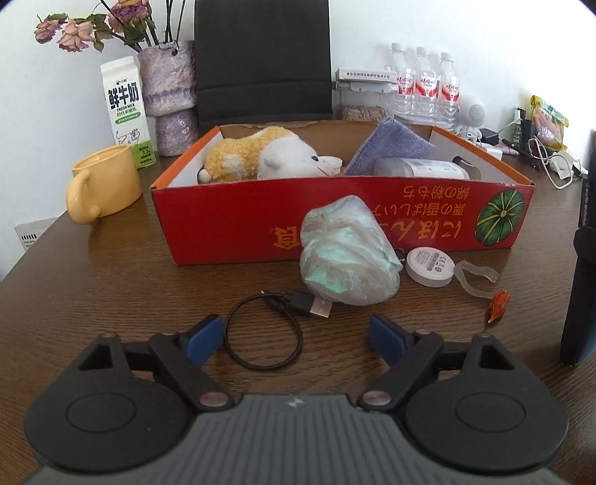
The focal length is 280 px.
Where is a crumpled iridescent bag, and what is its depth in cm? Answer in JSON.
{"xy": [348, 252], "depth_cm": 15.1}
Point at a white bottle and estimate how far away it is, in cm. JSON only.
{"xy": [421, 168], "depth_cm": 20.6}
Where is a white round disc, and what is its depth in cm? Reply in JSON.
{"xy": [430, 267], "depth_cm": 19.3}
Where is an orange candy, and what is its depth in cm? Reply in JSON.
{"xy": [499, 304], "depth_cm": 15.4}
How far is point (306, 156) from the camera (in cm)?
22.6
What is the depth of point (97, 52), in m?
0.43
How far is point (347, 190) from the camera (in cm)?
18.2
